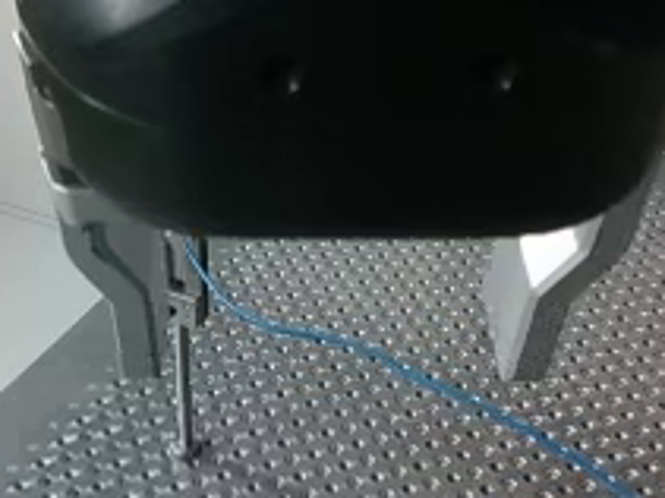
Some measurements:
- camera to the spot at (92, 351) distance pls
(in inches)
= 25.2
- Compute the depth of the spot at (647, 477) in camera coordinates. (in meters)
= 0.570
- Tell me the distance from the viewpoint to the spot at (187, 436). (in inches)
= 22.0
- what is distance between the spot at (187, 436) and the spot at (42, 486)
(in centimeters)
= 8.8
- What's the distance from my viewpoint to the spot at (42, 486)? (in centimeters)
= 53.4
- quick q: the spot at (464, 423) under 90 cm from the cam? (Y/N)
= Y
